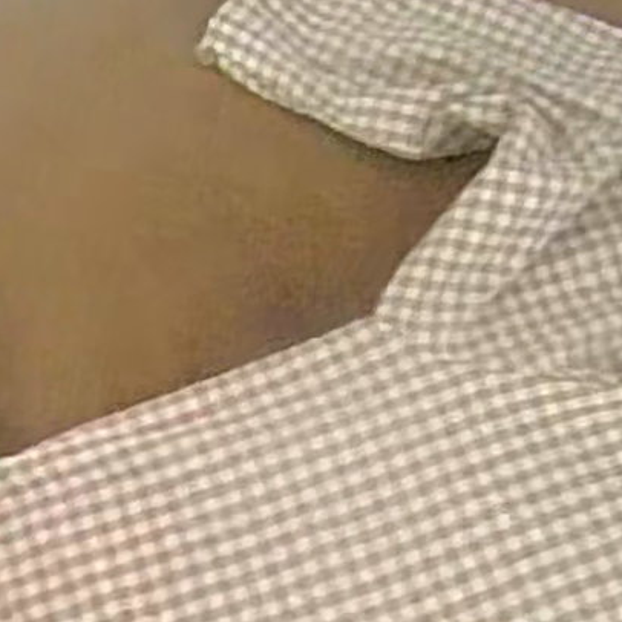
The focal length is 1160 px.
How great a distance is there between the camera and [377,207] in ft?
3.729

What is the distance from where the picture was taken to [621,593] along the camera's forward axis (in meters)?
0.565

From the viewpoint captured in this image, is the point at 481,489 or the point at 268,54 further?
the point at 268,54

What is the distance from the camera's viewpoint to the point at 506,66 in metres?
0.698

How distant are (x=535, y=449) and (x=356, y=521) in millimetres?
99

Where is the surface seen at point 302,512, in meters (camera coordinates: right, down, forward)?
(-0.004, 0.100, 0.583)

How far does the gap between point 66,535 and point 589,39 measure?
1.406ft

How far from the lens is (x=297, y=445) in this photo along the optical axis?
59.3cm

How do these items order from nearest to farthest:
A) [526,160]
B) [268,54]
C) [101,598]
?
[101,598] → [526,160] → [268,54]

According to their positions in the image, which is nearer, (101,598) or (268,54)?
(101,598)

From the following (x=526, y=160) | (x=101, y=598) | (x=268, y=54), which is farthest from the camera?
(x=268, y=54)

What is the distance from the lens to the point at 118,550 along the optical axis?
57.6 cm

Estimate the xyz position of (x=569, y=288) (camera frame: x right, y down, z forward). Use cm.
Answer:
(14.2, -1.3, 64.5)

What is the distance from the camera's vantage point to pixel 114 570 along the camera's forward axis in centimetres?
57.1

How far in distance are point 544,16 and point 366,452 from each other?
31.4 centimetres

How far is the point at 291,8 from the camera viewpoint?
72.2 centimetres

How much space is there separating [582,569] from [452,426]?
3.62 inches

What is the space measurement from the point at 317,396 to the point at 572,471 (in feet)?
0.438

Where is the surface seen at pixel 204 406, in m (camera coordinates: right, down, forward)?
(-0.055, 0.049, 0.604)

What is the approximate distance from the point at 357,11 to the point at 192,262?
55.3 centimetres

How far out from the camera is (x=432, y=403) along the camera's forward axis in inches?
23.81

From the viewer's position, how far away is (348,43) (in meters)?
0.720

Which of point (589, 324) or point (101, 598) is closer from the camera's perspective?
point (101, 598)
